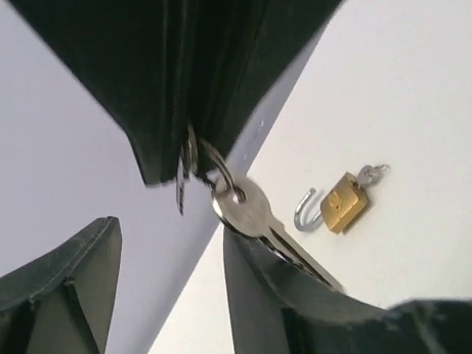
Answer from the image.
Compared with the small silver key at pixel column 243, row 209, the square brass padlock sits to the right in the photo.
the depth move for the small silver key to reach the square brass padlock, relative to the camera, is farther
